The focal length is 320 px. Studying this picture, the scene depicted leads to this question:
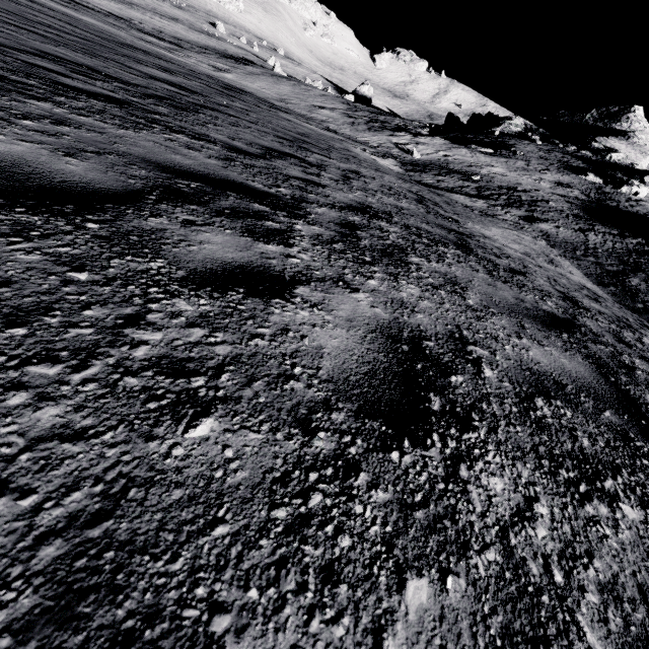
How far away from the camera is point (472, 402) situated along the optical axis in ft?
5.58

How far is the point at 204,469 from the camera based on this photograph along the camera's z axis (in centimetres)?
89

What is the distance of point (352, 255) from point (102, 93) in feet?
16.1

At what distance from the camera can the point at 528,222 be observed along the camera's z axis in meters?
17.2

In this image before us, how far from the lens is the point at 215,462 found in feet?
3.01

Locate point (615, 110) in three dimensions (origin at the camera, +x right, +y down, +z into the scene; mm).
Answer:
(49242, -36352, 55000)

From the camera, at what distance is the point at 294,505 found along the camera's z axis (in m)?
0.90

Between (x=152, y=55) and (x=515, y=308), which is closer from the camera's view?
(x=515, y=308)

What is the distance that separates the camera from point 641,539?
133 cm

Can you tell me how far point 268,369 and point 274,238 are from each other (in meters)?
1.53

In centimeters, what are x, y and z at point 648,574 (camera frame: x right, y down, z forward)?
(119, 91, 119)

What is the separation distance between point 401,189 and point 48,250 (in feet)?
33.2

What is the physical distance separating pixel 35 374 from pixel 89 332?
9.0 inches

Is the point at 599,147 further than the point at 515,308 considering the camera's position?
Yes

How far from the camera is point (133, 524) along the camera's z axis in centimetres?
73

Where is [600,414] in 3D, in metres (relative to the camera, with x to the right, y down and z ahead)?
(1.87, 0.61, 2.20)

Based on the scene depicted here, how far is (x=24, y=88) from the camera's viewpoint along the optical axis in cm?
341

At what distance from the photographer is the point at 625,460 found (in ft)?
5.92

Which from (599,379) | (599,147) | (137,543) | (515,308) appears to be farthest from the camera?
(599,147)

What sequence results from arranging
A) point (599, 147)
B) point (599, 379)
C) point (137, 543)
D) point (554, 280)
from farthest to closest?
1. point (599, 147)
2. point (554, 280)
3. point (599, 379)
4. point (137, 543)

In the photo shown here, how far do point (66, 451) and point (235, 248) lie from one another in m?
1.56

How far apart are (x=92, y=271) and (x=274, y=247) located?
1231mm
